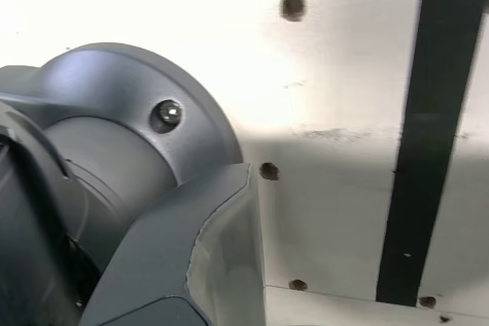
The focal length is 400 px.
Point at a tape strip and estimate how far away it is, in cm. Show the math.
Pixel: (431, 131)
Edge pixels: (402, 125), (455, 137)
Size in pixels = sqrt((455 - 402)^2 + (137 - 125)^2) = 54 px
Real size: about 2.0 cm
Distance from the camera = focal length * real size / size in pixels = 400 * 2.0 / 54 = 14.8 cm
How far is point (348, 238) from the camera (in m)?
0.190
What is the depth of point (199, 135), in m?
0.161
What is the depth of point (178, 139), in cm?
16.0
